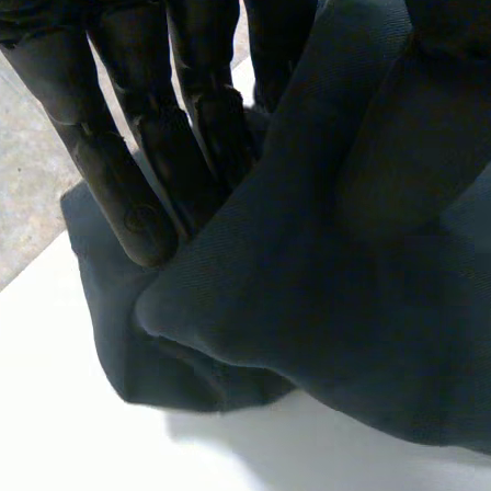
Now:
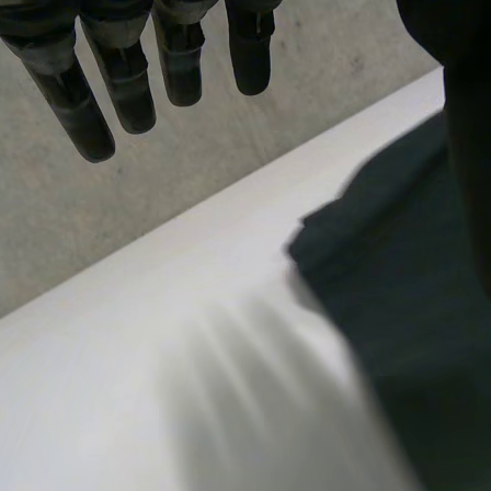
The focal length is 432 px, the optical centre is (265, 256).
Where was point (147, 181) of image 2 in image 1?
out of view
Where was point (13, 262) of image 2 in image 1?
out of view
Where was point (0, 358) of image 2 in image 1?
out of view
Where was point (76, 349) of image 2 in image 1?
out of view
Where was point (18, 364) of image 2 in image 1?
out of view
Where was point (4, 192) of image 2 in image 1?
out of view
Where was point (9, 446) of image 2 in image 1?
out of view
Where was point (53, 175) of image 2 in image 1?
out of view
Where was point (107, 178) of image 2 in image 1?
out of view
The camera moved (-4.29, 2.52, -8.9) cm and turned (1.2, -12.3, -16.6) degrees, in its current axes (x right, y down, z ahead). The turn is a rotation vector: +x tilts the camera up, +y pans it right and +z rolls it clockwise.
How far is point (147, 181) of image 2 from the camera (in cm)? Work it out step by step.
Same point in image 1: out of view, so can't triangulate
Estimated depth: about 63.8 cm
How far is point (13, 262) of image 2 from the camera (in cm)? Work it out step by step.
Same point in image 1: out of view, so can't triangulate
Estimated depth: about 60.2 cm
